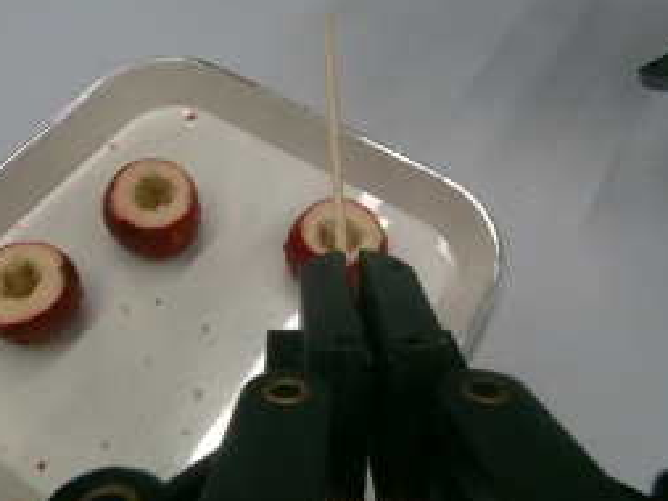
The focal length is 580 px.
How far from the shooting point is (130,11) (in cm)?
25.0

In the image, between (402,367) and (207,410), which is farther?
(207,410)

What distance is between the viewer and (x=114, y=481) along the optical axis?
5.8cm

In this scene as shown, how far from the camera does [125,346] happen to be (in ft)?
0.538

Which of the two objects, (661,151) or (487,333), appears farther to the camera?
(661,151)

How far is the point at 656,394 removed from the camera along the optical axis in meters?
0.177

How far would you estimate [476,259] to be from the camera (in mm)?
184

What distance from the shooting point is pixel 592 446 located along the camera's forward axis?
0.166m

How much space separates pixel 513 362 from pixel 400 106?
11.1 centimetres

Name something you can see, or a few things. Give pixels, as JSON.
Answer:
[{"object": "thin wooden skewer", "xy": [334, 119]}]

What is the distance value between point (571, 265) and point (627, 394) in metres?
0.045

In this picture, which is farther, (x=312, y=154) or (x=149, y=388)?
(x=312, y=154)

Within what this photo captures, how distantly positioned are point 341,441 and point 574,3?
0.274 metres

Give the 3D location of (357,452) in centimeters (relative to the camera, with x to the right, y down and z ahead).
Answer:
(0.3, 2.8, 7.8)

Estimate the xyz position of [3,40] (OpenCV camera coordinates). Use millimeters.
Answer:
(-139, -88, 233)

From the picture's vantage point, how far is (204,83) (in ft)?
0.694

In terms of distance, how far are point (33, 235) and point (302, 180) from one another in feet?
0.303

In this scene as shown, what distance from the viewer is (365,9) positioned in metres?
0.266
